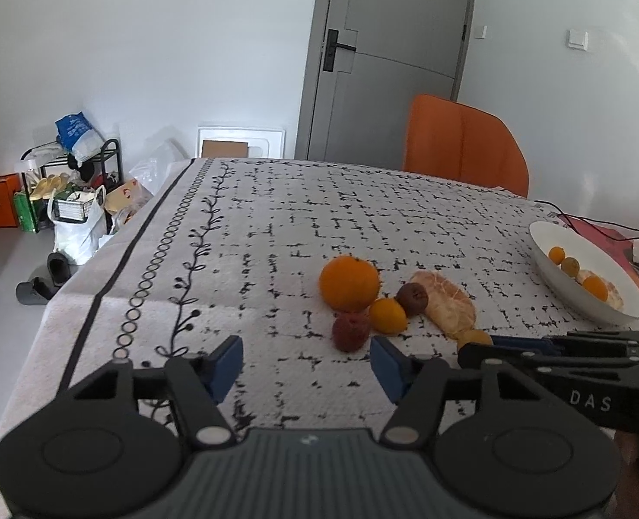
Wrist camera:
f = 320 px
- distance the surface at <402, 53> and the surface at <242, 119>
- 0.95 m
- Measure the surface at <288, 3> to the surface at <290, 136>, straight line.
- 0.75 m
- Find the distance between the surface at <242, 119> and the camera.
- 1.56 m
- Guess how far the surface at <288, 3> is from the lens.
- 1.23 m
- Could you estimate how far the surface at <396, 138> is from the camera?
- 1.74 m
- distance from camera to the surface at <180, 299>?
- 0.21 m
